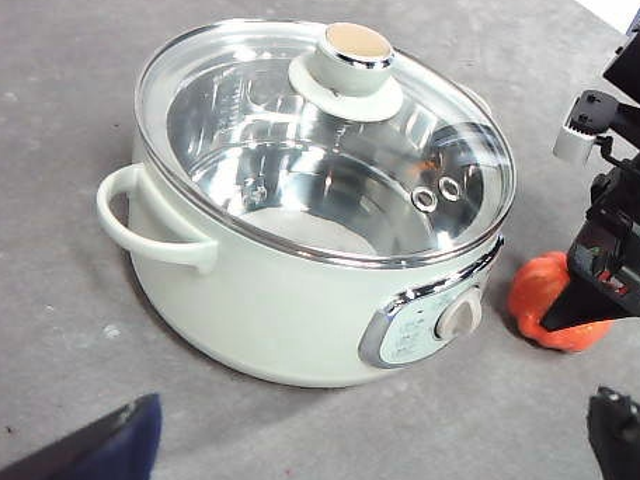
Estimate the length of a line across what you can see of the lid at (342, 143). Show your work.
True span ≈ 23.6 cm
Endpoints: (141, 134), (509, 152)
Apparent span = √((509 - 141)² + (152 - 134)²) = 368 px
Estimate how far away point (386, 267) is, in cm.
34.1
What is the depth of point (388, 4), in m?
0.86
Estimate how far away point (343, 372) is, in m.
0.41
